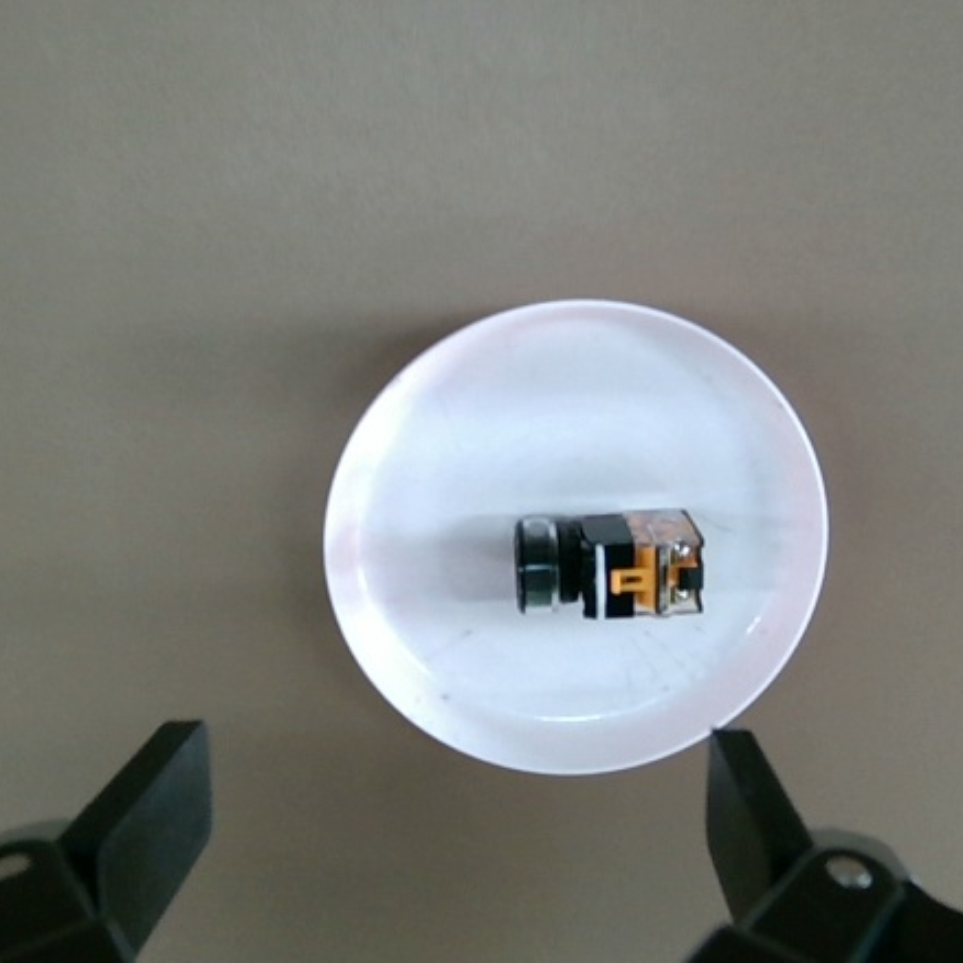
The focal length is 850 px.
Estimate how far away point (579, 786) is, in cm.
35.5
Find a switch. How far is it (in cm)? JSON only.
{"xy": [614, 566], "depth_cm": 29.5}
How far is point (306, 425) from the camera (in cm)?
31.5
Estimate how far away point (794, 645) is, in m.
0.344
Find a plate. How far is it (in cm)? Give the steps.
Location: (451, 458)
Endpoints: (324, 538), (827, 538)
Size in the image = 827 − 324 = 503 px
Real size ≈ 18.4 cm
Depth = focal length × real size ÷ size in the image = 850 × 18.4 ÷ 503 = 31.1 cm
